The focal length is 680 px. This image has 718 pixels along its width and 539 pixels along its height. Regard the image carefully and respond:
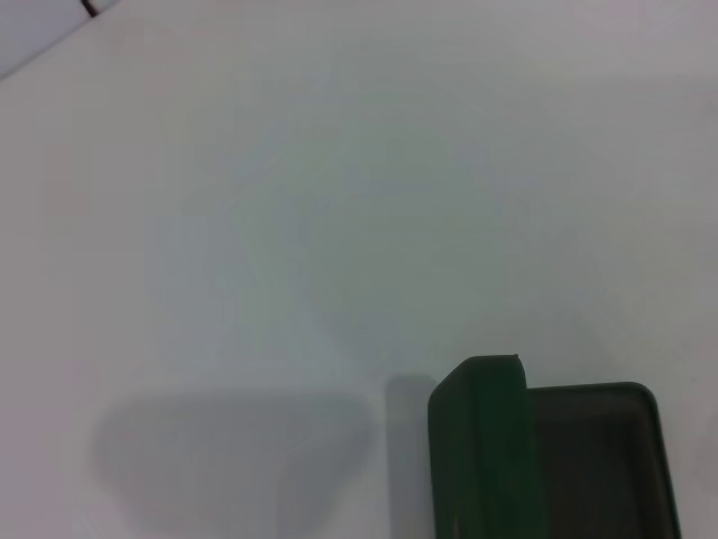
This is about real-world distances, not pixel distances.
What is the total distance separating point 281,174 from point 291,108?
2.74 inches

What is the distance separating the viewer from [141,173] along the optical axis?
630 millimetres

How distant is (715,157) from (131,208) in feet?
1.692

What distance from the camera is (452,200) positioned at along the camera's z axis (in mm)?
601

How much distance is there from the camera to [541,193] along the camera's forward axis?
1.964 feet

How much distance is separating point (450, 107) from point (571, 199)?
139 millimetres

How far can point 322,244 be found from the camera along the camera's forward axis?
0.593 m

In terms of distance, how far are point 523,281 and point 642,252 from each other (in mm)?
102

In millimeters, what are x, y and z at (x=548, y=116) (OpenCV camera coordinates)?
(178, -142, 624)

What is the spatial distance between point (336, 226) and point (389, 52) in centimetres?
18.7

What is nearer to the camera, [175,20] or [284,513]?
[284,513]

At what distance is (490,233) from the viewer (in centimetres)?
58.9

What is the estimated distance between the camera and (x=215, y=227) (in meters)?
0.605

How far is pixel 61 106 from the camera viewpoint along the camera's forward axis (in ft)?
2.178

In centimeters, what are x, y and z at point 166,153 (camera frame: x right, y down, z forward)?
(-17.1, -11.1, 63.6)

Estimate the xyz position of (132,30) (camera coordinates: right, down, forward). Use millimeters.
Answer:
(-218, -241, 688)

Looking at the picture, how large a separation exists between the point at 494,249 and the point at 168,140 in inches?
12.39

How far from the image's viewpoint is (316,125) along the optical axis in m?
0.634

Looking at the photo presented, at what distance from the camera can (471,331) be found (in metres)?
0.561
